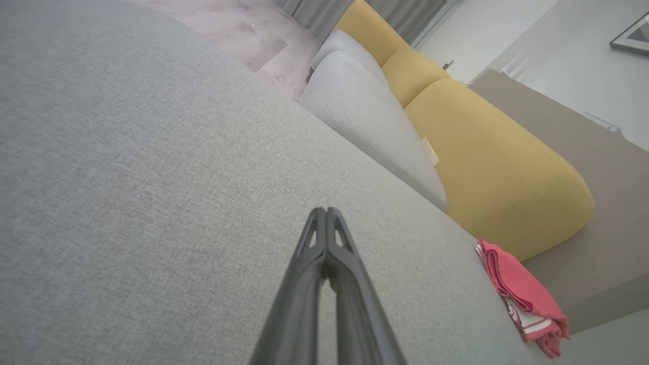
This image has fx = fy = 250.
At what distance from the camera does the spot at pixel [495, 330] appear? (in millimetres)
356 millimetres
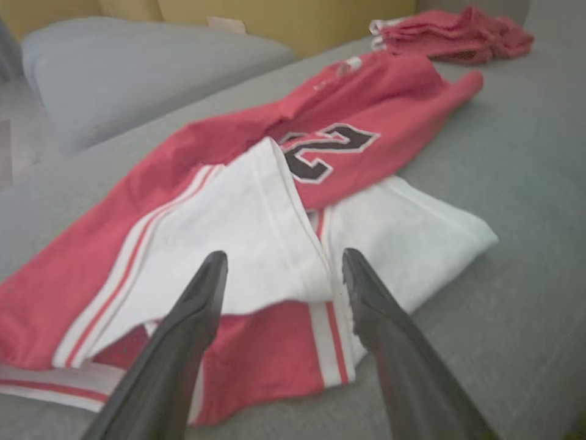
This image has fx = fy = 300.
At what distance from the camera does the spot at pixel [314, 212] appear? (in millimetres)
196 millimetres
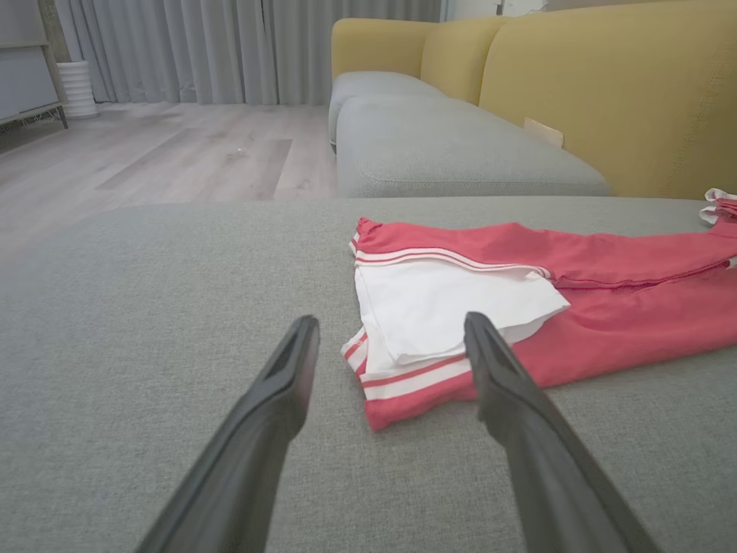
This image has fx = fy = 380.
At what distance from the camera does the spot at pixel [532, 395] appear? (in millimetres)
72 millimetres
